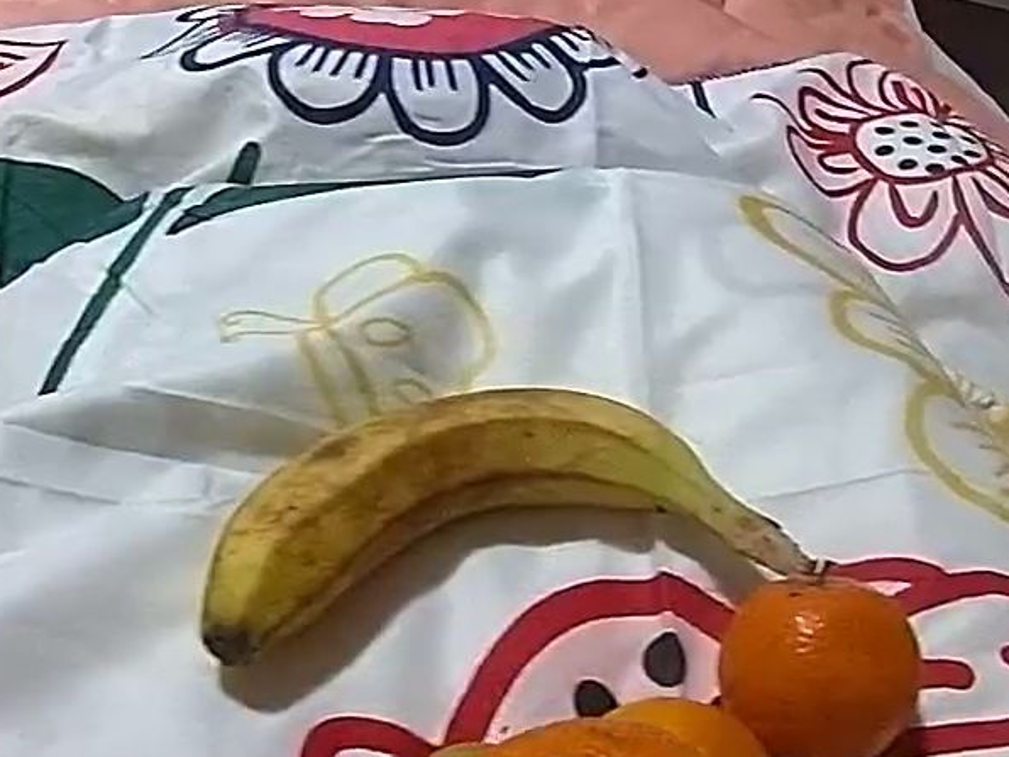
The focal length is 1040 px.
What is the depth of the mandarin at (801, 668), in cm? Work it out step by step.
True size ≈ 3.9 cm
Endpoints: (720, 653), (919, 691)
Apparent size = √((919 - 720)² + (691 - 653)²) = 203 px
Distance from the camera = focal length × true size / apparent size = 1040 × 3.9 / 203 = 20.0 cm
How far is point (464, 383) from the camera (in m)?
0.267
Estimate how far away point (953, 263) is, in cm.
46.1
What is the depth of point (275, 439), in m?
0.235
